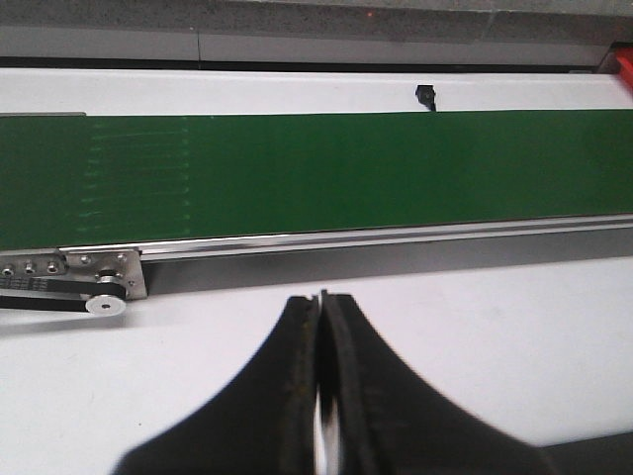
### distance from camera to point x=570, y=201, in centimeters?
43.9 cm

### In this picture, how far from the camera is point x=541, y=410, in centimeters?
38.1 cm

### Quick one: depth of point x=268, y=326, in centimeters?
40.3 cm

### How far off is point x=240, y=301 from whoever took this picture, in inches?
16.3 in

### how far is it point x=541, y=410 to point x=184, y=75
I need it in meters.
0.528 m

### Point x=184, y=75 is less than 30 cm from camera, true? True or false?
false

